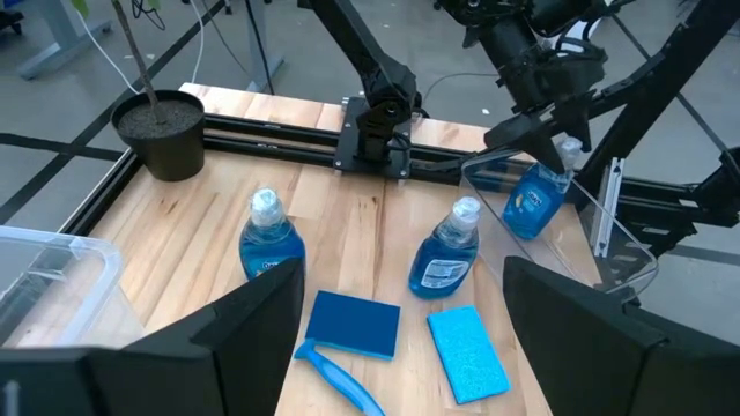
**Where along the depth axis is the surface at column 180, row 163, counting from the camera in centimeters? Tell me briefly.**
About 55.3 centimetres.

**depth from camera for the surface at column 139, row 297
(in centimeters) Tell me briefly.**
Looks like 44.7 centimetres.

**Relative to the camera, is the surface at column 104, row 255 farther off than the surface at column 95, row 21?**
nope

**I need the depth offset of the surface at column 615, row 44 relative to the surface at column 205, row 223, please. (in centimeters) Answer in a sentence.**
It's 277.2 centimetres farther away.

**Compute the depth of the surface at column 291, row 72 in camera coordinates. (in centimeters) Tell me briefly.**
Maybe 244.1 centimetres.

